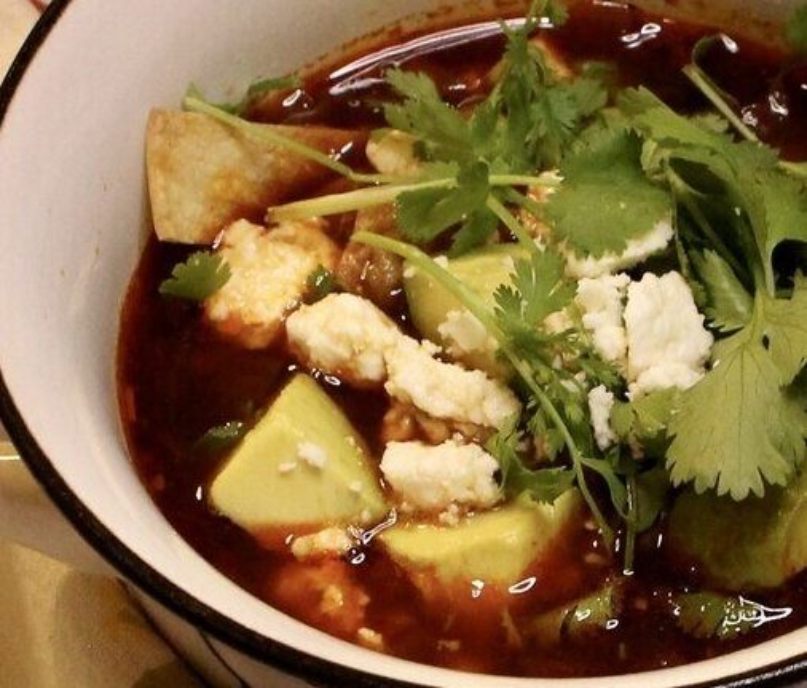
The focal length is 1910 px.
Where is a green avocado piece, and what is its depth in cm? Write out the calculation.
Location: (482, 541)
Edge pixels: (393, 559), (578, 511)
Size in the image = √((578 − 393)² + (559 − 511)²) = 191 px
Actual size ≈ 2.7 cm
Distance = focal length × actual size / size in the image = 1910 × 2.7 / 191 = 27.0 cm
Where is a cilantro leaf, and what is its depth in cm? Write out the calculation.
Location: (606, 195)
Edge pixels: (584, 254), (629, 133)
Size in the image = √((629 − 584)² + (254 − 133)²) = 129 px
Actual size ≈ 1.9 cm
Distance = focal length × actual size / size in the image = 1910 × 1.9 / 129 = 28.1 cm
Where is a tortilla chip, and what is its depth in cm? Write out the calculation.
Location: (224, 173)
Edge pixels: (149, 185), (353, 139)
Size in the image = √((353 − 149)² + (185 − 139)²) = 209 px
Actual size ≈ 3.3 cm
Distance = focal length × actual size / size in the image = 1910 × 3.3 / 209 = 30.2 cm
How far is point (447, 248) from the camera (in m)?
0.292
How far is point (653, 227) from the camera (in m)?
0.273
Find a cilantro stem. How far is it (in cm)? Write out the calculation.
Location: (503, 347)
Edge pixels: (372, 232), (611, 545)
Size in the image = √((611 − 372)² + (545 − 232)²) = 394 px
Actual size ≈ 5.6 cm
Distance = focal length × actual size / size in the image = 1910 × 5.6 / 394 = 27.1 cm
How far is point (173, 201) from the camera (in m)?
0.300
